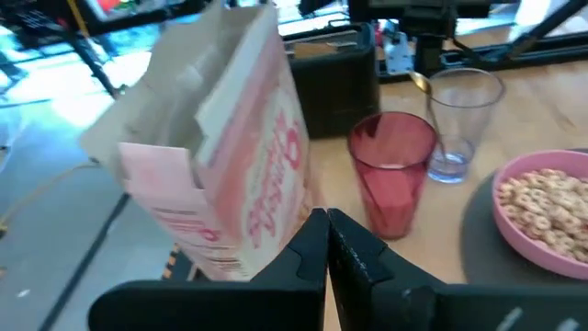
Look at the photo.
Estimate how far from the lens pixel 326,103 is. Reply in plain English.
It's roughly 50.1 centimetres from the lens.

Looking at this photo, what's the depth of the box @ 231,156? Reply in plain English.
It's about 15.9 centimetres away.

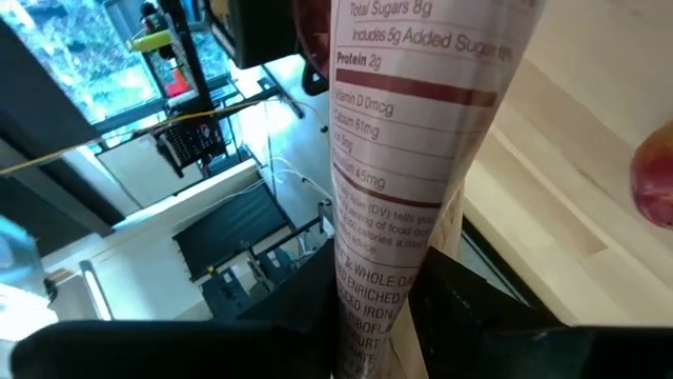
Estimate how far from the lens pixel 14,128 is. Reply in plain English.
It's roughly 301.2 centimetres from the lens.

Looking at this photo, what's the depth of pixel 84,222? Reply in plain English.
It's about 405.6 centimetres away.

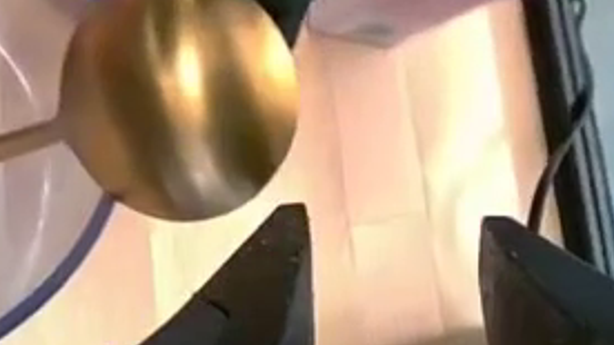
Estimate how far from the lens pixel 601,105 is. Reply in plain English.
It's roughly 192.1 centimetres from the lens.

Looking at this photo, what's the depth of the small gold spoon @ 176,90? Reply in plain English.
It's about 11.3 centimetres away.

